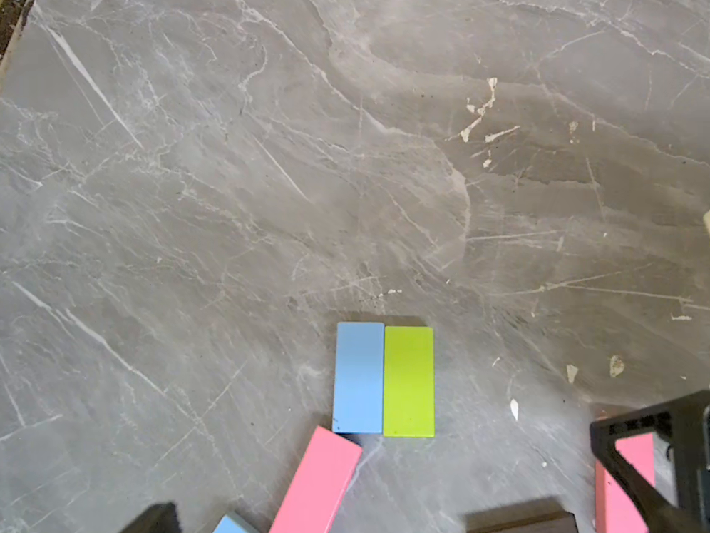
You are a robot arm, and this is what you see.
If I rotate the picture 270 degrees clockwise, is the gripper above or below the pink block @ column 326, row 466?
A: above
B: below
A: above
Would it be wrong to say the gripper is to the left of the pink block @ column 326, row 466 in the wrist camera image?
A: yes
B: no
A: yes
